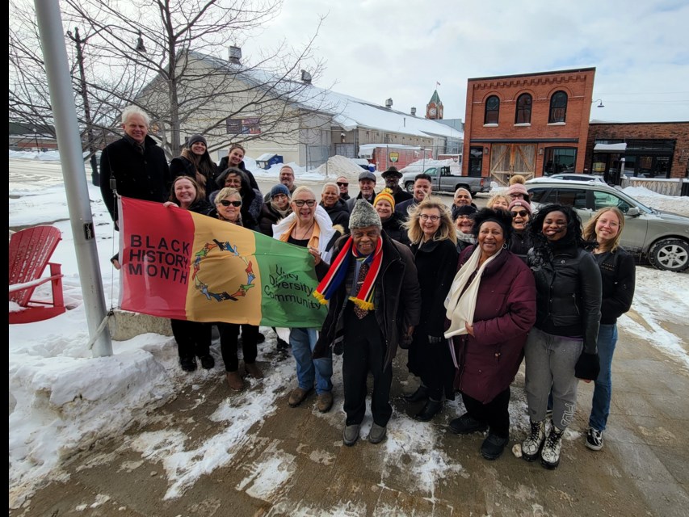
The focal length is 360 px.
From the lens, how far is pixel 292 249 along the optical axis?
356 cm

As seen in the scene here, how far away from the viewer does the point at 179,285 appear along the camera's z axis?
3.48m

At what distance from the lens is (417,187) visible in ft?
16.3

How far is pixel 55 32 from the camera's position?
9.97 feet

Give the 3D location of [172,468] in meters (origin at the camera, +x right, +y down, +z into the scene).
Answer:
(-1.25, 1.53, 2.65)

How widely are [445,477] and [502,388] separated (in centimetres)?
77

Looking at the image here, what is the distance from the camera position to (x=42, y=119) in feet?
19.5

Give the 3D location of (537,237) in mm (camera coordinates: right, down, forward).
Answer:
(1447, -154, 2647)

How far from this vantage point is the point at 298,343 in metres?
3.50

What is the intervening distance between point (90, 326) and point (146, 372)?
2.25 ft

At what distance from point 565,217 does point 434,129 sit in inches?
2560

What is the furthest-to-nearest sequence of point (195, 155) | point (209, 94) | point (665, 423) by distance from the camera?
point (209, 94), point (195, 155), point (665, 423)

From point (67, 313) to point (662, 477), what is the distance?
6.44 metres

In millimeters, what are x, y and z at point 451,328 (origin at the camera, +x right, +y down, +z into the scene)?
(843, 550, 2806)

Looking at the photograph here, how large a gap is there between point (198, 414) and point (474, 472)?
2.37 meters

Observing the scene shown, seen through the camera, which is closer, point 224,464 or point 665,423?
point 224,464

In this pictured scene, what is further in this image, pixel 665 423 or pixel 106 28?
pixel 106 28

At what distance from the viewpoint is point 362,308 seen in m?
2.85

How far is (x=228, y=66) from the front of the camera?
6.65m

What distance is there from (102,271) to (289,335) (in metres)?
4.93

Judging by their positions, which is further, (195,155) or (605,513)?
(195,155)

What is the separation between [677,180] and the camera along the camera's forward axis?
1839cm

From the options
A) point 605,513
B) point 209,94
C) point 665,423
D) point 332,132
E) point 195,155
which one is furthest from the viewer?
point 332,132
